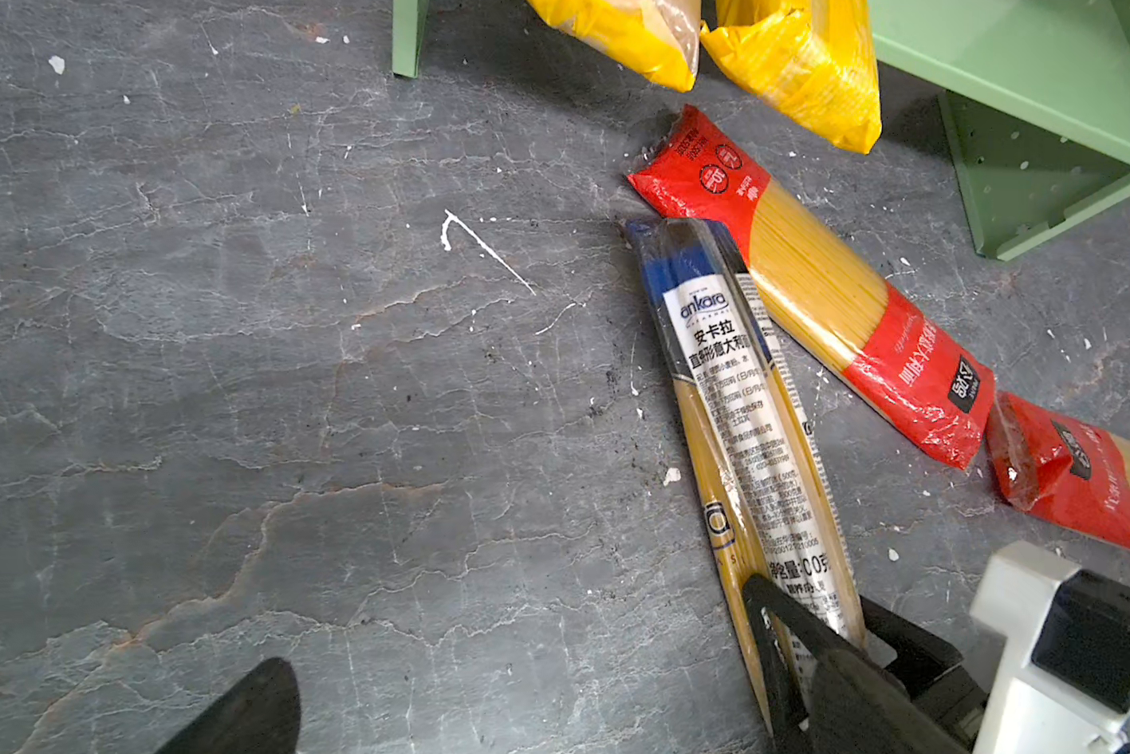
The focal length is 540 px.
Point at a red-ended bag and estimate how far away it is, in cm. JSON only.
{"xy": [854, 321], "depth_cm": 35.5}
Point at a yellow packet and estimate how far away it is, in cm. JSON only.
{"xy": [790, 41], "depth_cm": 20.7}
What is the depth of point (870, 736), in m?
0.078
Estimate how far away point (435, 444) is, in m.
0.273
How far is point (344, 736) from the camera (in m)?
0.225
